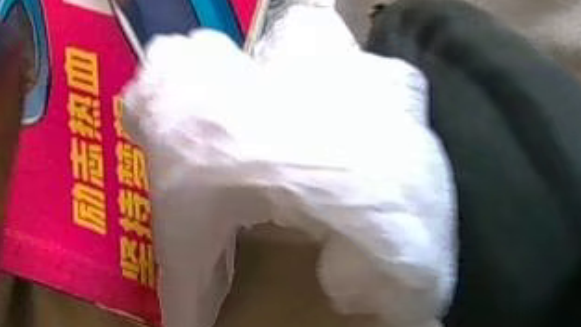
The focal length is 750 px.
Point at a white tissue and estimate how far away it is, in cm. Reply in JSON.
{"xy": [288, 158], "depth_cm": 7.0}
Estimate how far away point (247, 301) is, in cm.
12.5
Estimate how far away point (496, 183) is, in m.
0.067
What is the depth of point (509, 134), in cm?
6.6
